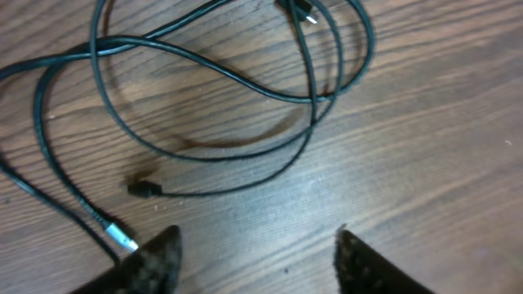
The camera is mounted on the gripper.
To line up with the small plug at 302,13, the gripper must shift right.
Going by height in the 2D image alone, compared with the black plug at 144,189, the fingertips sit lower.
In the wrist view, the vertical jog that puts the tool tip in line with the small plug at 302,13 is 75 mm up.
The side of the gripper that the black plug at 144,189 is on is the left.
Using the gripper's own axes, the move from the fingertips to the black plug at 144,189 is 87 mm left, 42 mm down and 92 mm forward.
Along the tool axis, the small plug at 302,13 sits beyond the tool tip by 112 mm.
